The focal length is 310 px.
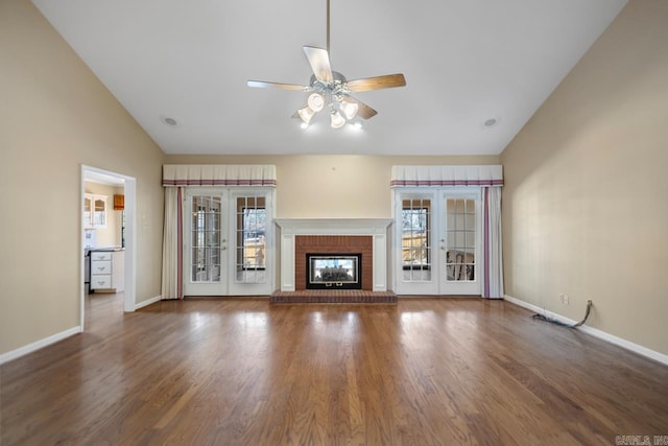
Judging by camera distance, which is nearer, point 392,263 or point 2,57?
point 2,57

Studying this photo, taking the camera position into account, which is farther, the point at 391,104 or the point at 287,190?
the point at 287,190

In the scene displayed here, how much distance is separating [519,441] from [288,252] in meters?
4.33

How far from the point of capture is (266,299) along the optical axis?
5539mm

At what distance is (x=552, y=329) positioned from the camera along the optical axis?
385 cm

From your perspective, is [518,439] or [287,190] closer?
[518,439]

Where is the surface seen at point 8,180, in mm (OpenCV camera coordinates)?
(-3147, -414, 2988)

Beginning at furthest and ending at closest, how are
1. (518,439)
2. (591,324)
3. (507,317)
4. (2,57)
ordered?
1. (507,317)
2. (591,324)
3. (2,57)
4. (518,439)

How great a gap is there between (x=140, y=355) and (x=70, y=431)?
1.22 metres

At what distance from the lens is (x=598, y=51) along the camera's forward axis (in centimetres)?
355

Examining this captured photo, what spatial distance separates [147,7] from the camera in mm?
3285

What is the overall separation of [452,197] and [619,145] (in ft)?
8.51

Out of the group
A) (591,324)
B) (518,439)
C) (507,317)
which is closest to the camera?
(518,439)

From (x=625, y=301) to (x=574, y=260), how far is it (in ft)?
2.51

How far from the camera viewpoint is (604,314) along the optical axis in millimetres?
3514

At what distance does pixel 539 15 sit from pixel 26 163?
5598 mm

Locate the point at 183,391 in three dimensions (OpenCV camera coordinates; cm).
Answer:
(-116, 129, 237)

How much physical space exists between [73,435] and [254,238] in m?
3.96

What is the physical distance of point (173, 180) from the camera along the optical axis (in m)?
5.53

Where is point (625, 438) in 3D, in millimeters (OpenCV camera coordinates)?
(1716, 1265, 1815)

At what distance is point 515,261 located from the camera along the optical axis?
526cm

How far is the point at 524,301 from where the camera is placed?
16.4 feet

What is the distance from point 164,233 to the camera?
553 cm
